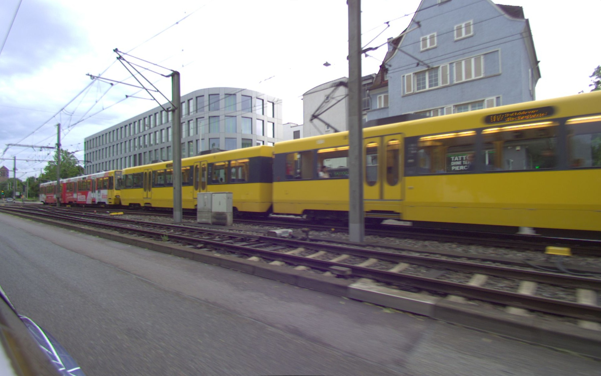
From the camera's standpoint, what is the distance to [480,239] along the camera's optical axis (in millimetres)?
8385

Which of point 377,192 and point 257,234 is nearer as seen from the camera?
point 377,192

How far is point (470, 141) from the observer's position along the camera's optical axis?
409 inches

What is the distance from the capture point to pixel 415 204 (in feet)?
30.3

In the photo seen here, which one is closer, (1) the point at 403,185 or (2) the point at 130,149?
(1) the point at 403,185

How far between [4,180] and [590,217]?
95768 mm

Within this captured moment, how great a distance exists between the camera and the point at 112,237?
391 inches

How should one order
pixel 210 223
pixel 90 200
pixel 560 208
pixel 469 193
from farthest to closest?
pixel 90 200
pixel 210 223
pixel 469 193
pixel 560 208

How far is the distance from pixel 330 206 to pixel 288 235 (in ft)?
7.15

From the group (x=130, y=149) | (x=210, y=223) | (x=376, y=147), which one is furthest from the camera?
(x=130, y=149)

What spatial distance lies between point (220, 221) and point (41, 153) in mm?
39591

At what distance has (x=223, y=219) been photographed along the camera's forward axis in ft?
43.6

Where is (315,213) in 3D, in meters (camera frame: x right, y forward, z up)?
(0.74, 11.84, -0.98)

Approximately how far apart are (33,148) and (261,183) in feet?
133

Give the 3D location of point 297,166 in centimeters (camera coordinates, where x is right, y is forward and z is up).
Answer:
(6, 1253, 80)

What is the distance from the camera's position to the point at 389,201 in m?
9.79

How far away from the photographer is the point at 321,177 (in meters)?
14.1

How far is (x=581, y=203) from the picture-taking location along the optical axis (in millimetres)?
6767

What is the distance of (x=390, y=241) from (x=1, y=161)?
154ft

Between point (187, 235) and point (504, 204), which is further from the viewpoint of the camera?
point (187, 235)

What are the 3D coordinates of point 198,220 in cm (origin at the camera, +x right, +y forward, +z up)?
(-530, 1696, -174)

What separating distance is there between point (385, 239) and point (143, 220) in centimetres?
1341

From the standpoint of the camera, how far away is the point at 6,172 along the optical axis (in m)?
70.5
